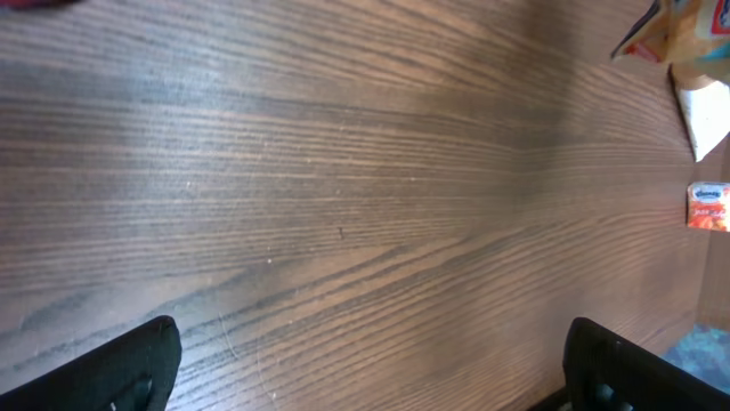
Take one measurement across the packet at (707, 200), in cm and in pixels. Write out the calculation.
Real span ≈ 7.7 cm
Edges: (706, 229), (709, 183)
Apparent span = √((709 − 706)² + (229 − 183)²) = 46 px
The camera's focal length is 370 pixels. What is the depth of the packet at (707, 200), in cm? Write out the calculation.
Depth = focal length × real span / apparent span = 370 × 7.7 / 46 = 61.9 cm
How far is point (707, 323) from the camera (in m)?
0.733
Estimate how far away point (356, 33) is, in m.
0.218
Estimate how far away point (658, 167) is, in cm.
51.6
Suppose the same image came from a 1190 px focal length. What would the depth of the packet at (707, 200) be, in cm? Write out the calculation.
Depth = focal length × real span / apparent span = 1190 × 7.7 / 46 = 199.2 cm
